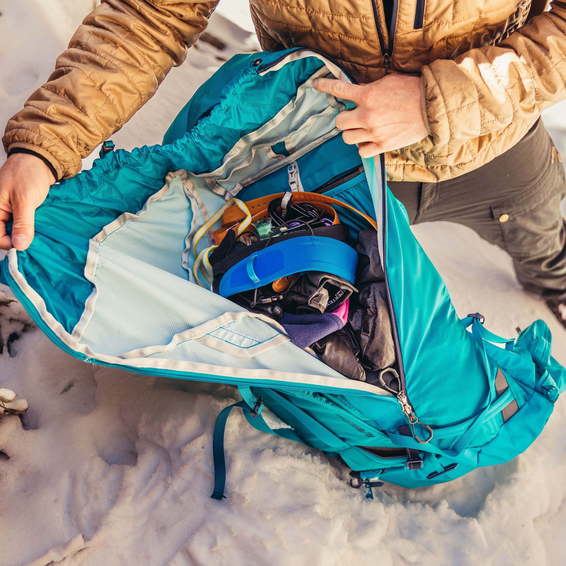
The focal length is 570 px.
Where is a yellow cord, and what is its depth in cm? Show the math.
Pixel: (206, 251)
Edges: (194, 279), (238, 199)
Apparent span = √((238 − 194)² + (279 − 199)²) = 91 px
True span ≈ 14.0 cm
Depth = focal length × true span ÷ apparent span = 570 × 14.0 ÷ 91 = 87.7 cm
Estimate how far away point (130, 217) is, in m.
0.832
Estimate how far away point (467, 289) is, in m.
1.197
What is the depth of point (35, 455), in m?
0.817
